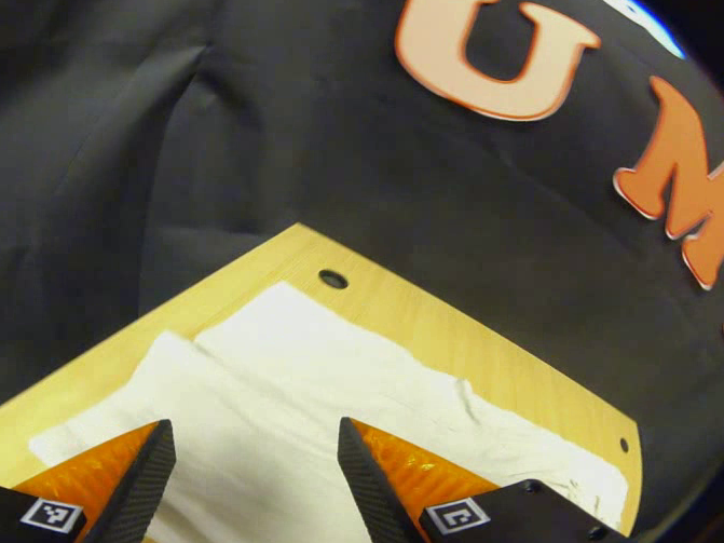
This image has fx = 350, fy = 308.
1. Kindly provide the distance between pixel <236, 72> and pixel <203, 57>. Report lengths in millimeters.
67 mm
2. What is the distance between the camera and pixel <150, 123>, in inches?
17.2 in
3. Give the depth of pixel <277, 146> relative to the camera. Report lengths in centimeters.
57.7 cm
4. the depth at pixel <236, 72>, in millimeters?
466 mm
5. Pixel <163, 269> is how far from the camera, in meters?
0.620 m
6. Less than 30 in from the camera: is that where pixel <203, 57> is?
yes
